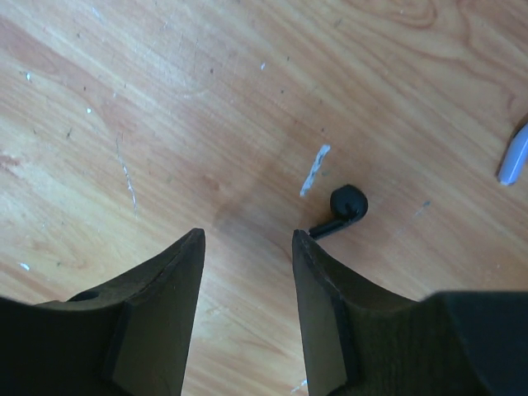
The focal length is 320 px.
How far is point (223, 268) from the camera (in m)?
0.173
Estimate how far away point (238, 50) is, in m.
0.123
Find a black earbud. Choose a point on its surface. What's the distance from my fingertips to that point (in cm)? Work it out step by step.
Where the fingertips would meet: at (247, 238), depth ≈ 14.9 cm
Black earbud: at (349, 204), depth ≈ 13.6 cm
Ahead = object depth - fingertip depth = 13.6 - 14.9 = -1.3 cm
Right of the fingertips ≈ 4.4 cm
Down from the fingertips ≈ -1.6 cm
Distance = √(ahead² + right² + down²) = √((-1.3)² + 4.4² + (-1.6)²) = 4.9 cm
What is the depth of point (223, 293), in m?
0.181
